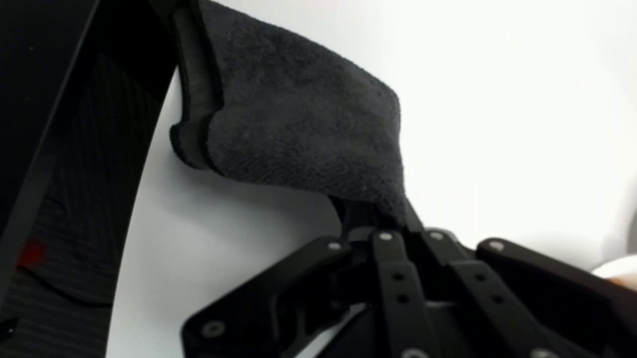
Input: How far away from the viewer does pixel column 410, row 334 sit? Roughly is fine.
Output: 7 centimeters
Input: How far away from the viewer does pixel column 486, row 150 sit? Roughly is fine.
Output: 29 centimeters
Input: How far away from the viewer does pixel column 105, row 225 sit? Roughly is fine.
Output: 110 centimeters
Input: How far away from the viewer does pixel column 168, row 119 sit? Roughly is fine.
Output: 26 centimeters
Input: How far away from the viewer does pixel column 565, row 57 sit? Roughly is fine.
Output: 30 centimeters
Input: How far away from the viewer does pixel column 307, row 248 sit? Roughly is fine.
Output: 12 centimeters
